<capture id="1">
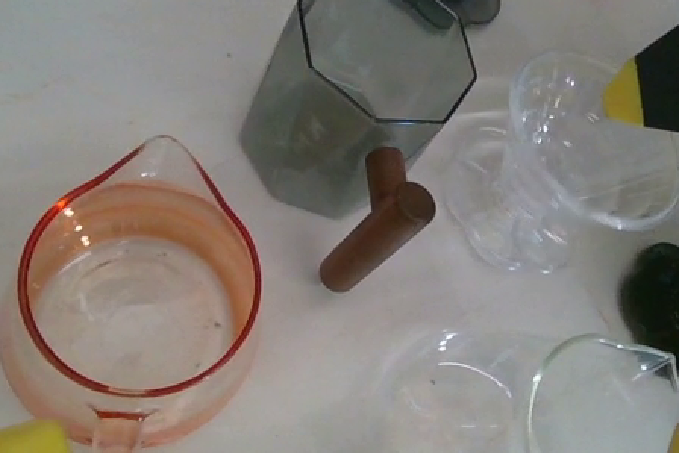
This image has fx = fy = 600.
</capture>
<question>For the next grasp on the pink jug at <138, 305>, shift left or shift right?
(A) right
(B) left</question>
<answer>B</answer>
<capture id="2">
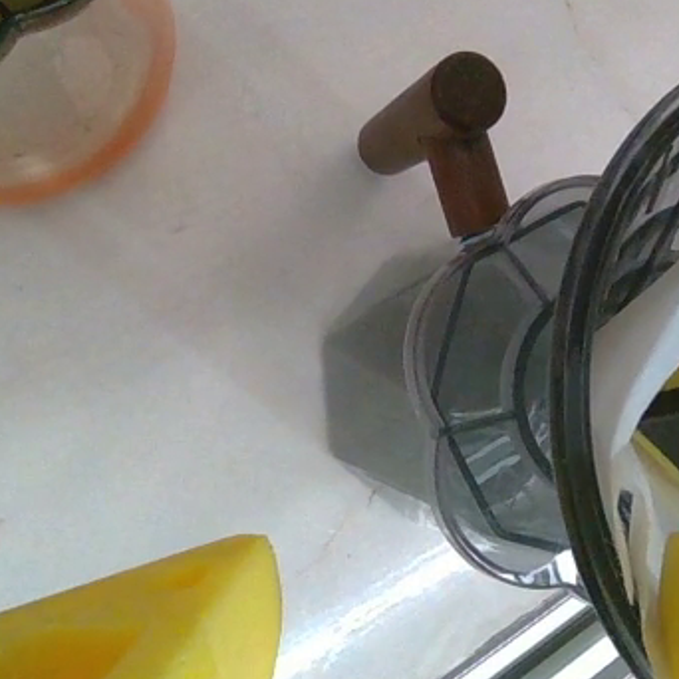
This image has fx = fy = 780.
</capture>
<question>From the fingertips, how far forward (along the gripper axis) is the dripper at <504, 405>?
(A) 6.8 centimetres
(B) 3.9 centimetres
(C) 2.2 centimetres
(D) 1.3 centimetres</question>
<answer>A</answer>
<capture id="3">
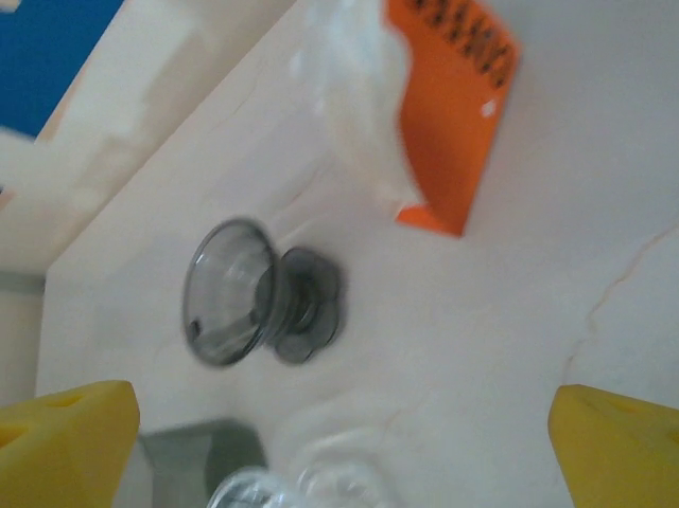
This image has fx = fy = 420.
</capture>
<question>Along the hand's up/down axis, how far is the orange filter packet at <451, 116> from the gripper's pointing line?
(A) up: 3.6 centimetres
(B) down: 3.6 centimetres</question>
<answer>A</answer>
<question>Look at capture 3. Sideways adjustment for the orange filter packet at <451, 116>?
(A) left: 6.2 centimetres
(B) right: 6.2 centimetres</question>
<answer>B</answer>
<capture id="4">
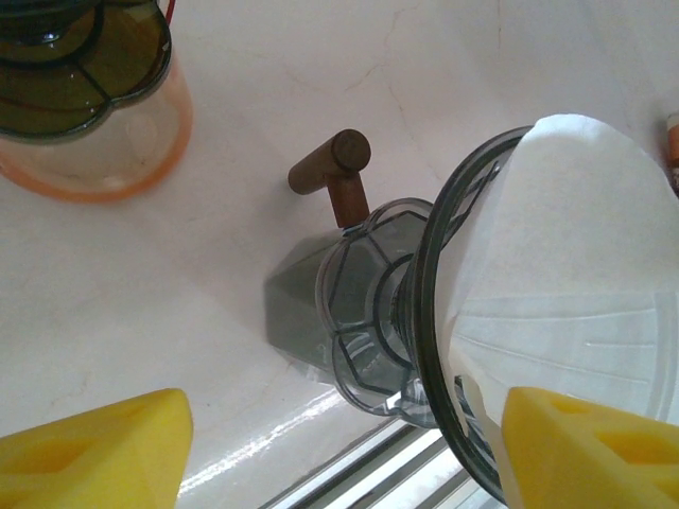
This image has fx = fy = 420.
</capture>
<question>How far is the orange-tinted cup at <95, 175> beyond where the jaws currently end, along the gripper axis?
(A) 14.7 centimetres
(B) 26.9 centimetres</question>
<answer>A</answer>
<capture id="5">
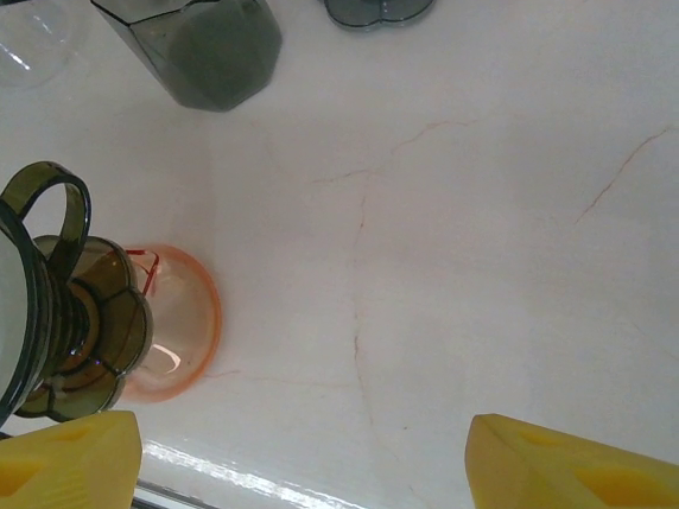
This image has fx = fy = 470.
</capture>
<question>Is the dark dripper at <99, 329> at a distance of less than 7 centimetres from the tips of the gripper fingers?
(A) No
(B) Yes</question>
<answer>A</answer>
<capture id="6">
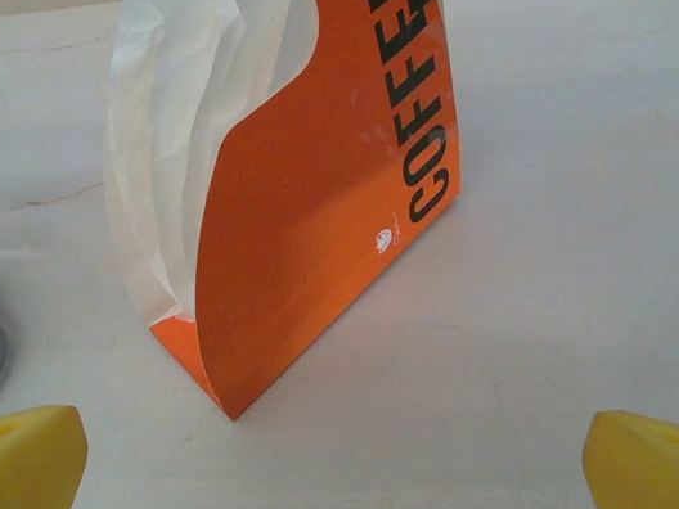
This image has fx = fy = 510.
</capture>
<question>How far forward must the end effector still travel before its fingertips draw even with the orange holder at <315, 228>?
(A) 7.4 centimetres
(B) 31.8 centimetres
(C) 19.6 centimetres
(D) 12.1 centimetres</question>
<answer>A</answer>
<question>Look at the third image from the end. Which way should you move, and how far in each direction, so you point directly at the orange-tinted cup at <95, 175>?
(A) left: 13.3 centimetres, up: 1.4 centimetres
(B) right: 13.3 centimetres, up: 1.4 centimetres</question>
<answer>A</answer>
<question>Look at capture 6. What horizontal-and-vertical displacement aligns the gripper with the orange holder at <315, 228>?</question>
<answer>Left: 0.6 centimetres, up: 0.9 centimetres.</answer>
